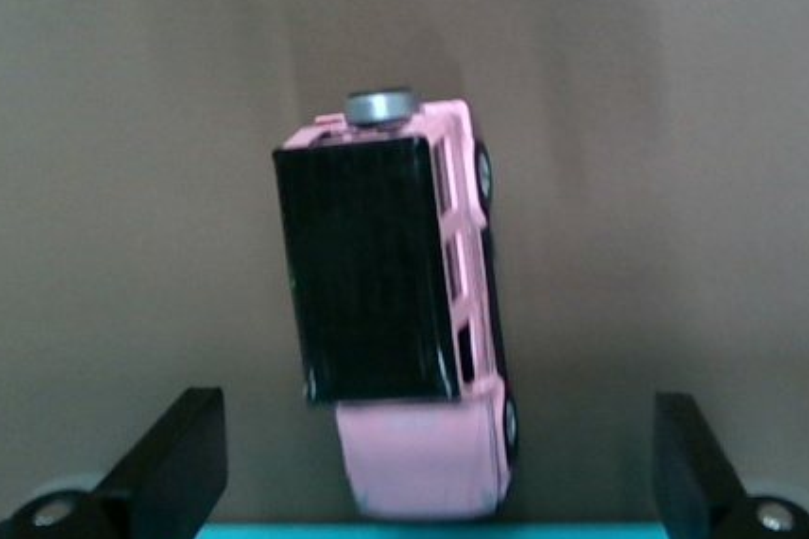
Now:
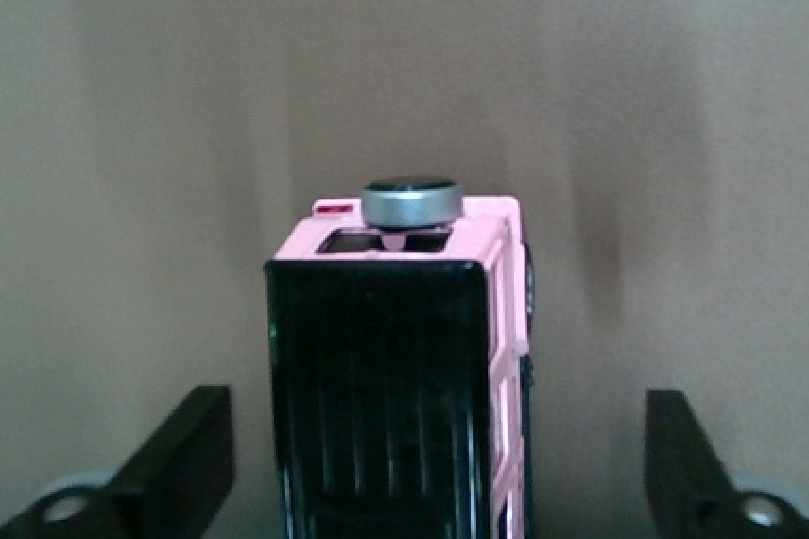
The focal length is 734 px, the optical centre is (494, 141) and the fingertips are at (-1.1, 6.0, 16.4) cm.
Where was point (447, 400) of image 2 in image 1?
[409, 237]
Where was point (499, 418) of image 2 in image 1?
[456, 260]
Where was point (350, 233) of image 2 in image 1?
[336, 133]
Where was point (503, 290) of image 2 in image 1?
[453, 165]
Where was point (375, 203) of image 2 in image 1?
[353, 107]
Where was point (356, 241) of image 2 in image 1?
[340, 136]
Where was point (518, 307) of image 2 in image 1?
[470, 183]
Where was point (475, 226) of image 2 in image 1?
[428, 119]
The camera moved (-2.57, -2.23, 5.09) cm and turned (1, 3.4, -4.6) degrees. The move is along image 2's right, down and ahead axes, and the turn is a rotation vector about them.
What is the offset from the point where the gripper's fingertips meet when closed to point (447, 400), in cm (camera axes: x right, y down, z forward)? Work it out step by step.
Match in image 1: (409, 237)
Lens distortion: small
Without the rotation = (409, 237) rotated by (-1, -3.4, 4.6) degrees = (356, 242)
Shift in y = 242 - 400 = -158 px
Pixels from centre = 242 - 141 = 101 px
Depth = (focal length × move down - pixels from centre × move ahead) / shift = (734 × (-2.23) - 101 × 5.09) / (-158) = (-1636.82 - 514.09) / (-158) = -2150.91 / (-158) = 13.6 cm
Right of the camera = (x - centre x) × depth / focal length = (447 - 494) × 13.6 / 734 = -0.9 cm
Down from the camera = (y - centre y) × depth / focal length = (400 - 141) × 13.6 / 734 = 4.8 cm
From the fingertips = (right, down, depth) - fingertips = (-0.9, 4.8, 13.6) - (-1.1, 6.0, 16.4) = (0.2, -1.2, -2.8) cm
Between the fingers? maybe
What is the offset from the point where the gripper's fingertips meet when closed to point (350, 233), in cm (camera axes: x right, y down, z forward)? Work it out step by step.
Match in image 1: (336, 133)
Lens distortion: small
Without the rotation = (336, 133) rotated by (-1, -3.4, 4.6) degrees = (291, 131)
Shift in y = 131 - 233 = -102 px
Pixels from centre = 131 - 141 = -10 px
Depth = (focal length × move down - pixels from centre × move ahead) / shift = (734 × (-2.23) - (-10) × 5.09) / (-102) = (-1636.82 - (-50.9)) / (-102) = -1585.92 / (-102) = 15.5 cm
Right of the camera = (x - centre x) × depth / focal length = (350 - 494) × 15.5 / 734 = -3.0 cm
Down from the camera = (y - centre y) × depth / focal length = (233 - 141) × 15.5 / 734 = 1.9 cm
From the fingertips = (right, down, depth) - fingertips = (-3.0, 1.9, 15.5) - (-1.1, 6.0, 16.4) = (-1.9, -4.1, -0.9) cm
Between the fingers? no
